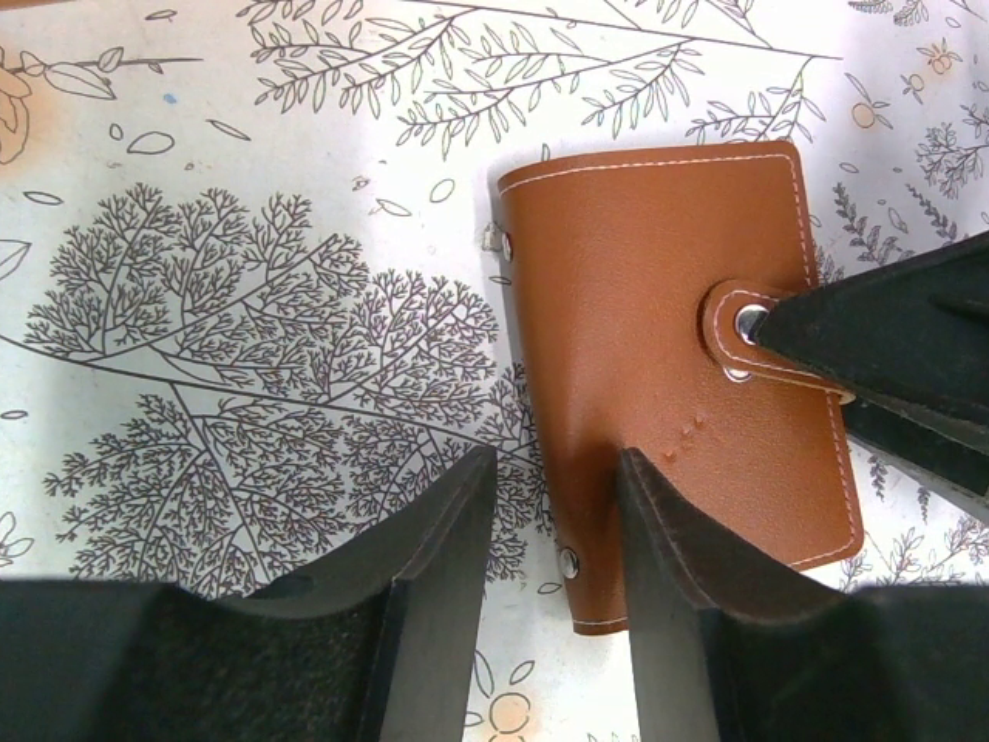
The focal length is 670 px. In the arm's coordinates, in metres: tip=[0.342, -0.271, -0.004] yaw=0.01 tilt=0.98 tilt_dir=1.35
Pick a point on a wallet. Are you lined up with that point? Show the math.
Wallet: pixel (659, 235)
Going straight down, the gripper lands at: (554, 461)
Offset right in the picture ≈ 0.024 m
Offset up in the picture ≈ 0.053 m
Picture right, in the arm's axes = (cos(yaw), sin(yaw)) = (cos(0.01), sin(0.01)) = (1.000, 0.010)
Picture up, in the arm's axes = (-sin(yaw), cos(yaw)) = (-0.010, 1.000)
Move = offset right × picture right + offset up × picture up = 0.024 × (1.000, 0.010) + 0.053 × (-0.010, 1.000) = (0.023, 0.053) m
Target = tip + move = (0.342, -0.271) + (0.023, 0.053) = (0.365, -0.218) m
Length of the move = √(0.023² + 0.053²) = 0.058 m
Lined up (within 0.02 m)? 0.058 ≥ 0.02, so no
